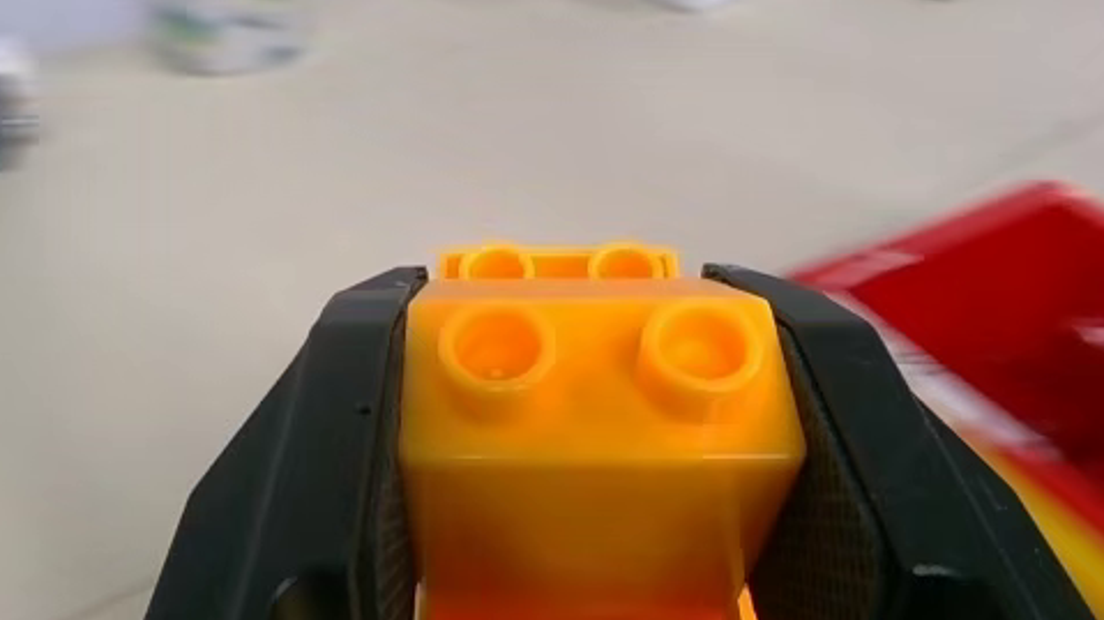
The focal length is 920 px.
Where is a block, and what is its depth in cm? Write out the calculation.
Pixel: (595, 450)
Edges: (411, 508), (777, 508)
Size in the image = 777 − 411 = 366 px
Physical size ≈ 2.9 cm
Distance from the camera = focal length × physical size / size in the image = 920 × 2.9 / 366 = 7.3 cm
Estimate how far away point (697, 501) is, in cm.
7.1
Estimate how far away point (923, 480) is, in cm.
6.2
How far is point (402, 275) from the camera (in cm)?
9.6
